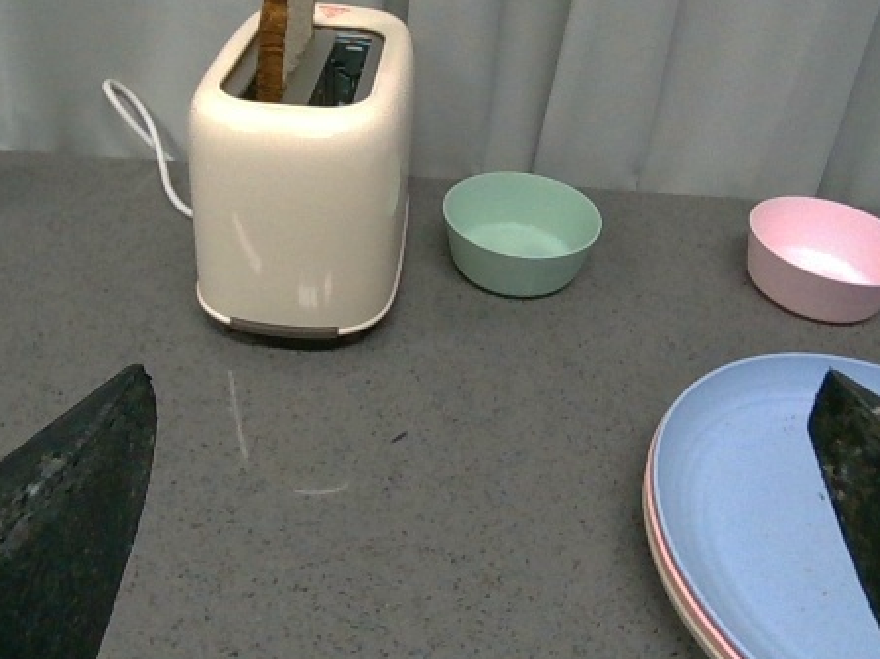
Q1. how much sideways and how much vertical for the gripper to target the blue plate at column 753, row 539
Round it. Reply in plain English.
A1. About 7 inches to the right and 10 inches down.

Q2. If the gripper moves 4 inches in the direction it points, is it still short of the blue plate, or not? Answer yes or no.
A2. Yes.

